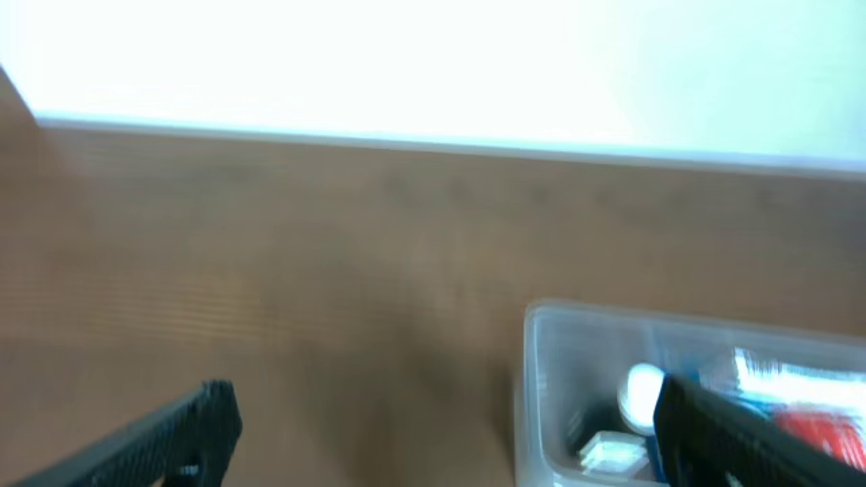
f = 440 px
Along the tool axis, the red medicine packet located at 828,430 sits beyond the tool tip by 15.8 centimeters.
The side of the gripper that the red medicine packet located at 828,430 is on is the right.
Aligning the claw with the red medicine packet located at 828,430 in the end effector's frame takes 28.8 centimeters to the right and 19.2 centimeters down.
